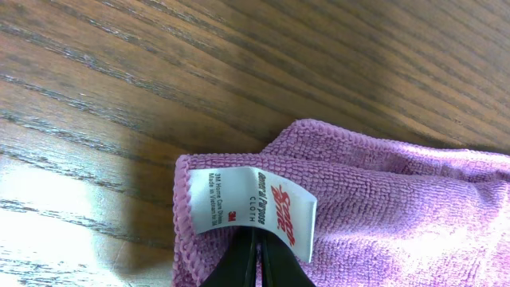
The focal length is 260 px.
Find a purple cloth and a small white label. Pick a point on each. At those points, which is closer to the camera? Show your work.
Purple cloth: at (413, 219), depth ~ 10.0 cm
Small white label: at (245, 196), depth ~ 8.0 cm
Compare the depths: 8.0 < 10.0
Closer to the camera: small white label
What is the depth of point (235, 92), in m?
0.089
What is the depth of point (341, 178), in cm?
8.9
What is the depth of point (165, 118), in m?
0.084
